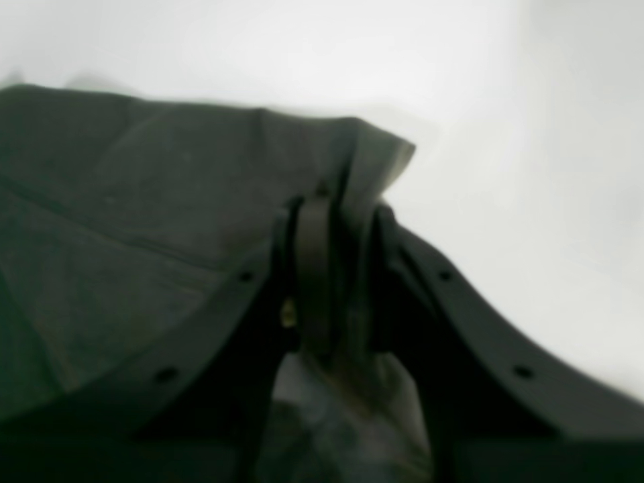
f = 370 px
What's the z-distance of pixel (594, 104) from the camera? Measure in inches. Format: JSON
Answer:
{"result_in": 5.5}
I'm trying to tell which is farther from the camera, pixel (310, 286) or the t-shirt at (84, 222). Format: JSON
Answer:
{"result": "t-shirt at (84, 222)"}
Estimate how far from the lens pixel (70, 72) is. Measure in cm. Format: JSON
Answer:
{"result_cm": 21.0}
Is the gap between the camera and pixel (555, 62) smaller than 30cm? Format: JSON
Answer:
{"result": true}
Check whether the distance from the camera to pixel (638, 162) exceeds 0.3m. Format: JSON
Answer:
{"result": false}
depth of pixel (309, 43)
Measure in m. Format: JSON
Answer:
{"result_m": 0.170}
